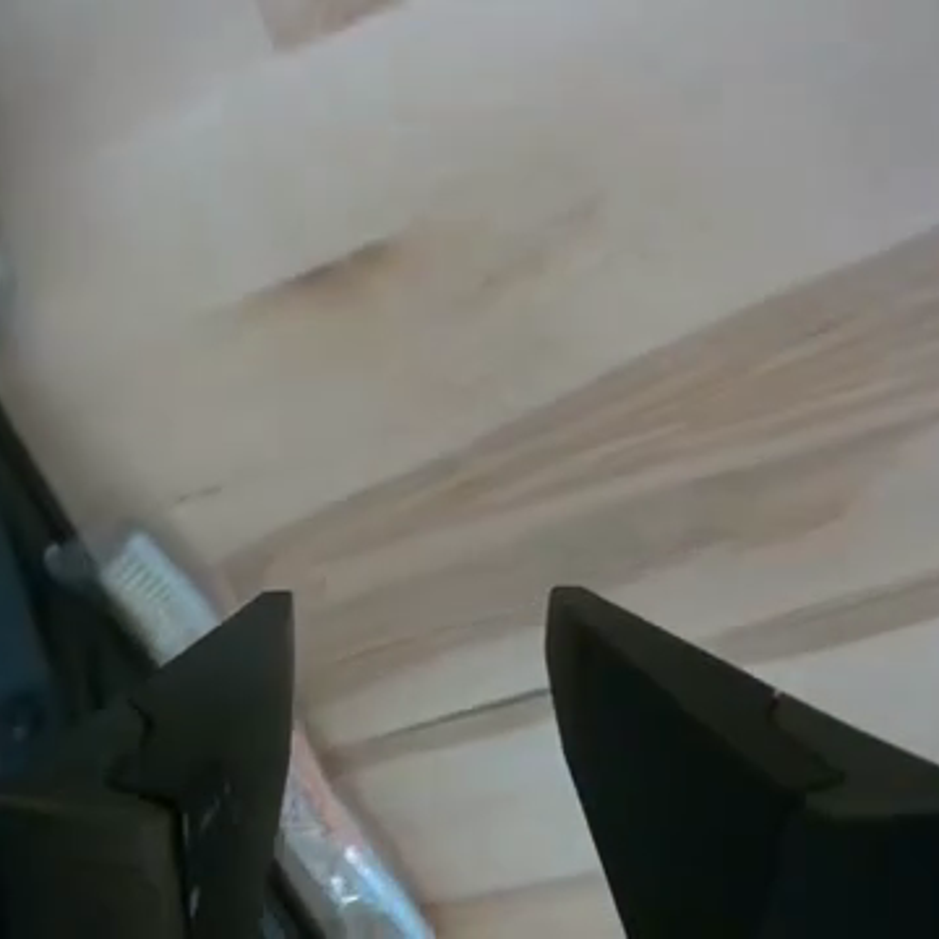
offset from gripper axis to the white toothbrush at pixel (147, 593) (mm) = left by 65 and down by 50
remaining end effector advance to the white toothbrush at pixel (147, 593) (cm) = 10.3
